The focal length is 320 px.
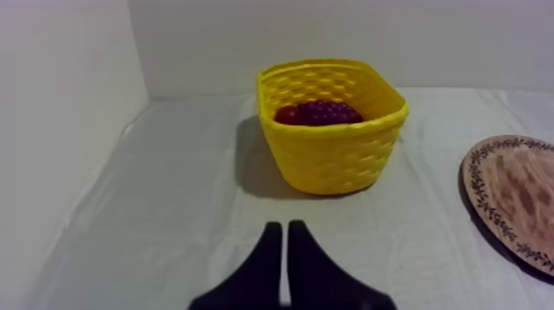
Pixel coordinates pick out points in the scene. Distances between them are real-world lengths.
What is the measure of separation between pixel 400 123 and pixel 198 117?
0.426 metres

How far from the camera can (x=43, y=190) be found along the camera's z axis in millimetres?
373

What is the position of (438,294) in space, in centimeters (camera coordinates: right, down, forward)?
(16.8, 14.2, 27.8)

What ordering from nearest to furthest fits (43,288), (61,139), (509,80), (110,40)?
(43,288) → (61,139) → (110,40) → (509,80)

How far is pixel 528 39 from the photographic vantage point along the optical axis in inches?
22.98

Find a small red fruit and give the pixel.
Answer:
(287, 115)

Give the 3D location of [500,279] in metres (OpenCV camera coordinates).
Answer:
(0.250, 0.136, 0.274)

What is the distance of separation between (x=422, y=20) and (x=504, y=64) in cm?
26.5

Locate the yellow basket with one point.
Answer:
[334,157]

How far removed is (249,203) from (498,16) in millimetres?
706

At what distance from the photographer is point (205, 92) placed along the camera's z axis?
2.395 feet

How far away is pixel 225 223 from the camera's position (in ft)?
1.307

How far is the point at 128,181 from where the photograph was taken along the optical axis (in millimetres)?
498

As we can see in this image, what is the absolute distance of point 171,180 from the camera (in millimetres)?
486

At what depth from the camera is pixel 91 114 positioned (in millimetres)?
505

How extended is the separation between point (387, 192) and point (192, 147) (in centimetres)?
34.1

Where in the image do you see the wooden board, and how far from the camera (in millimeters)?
[515,194], 369 millimeters

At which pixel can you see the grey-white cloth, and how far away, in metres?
[165, 206], 0.439 metres

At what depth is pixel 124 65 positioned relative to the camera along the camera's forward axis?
0.620 metres

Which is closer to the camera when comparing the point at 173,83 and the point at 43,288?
the point at 43,288

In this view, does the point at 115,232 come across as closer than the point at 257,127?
Yes
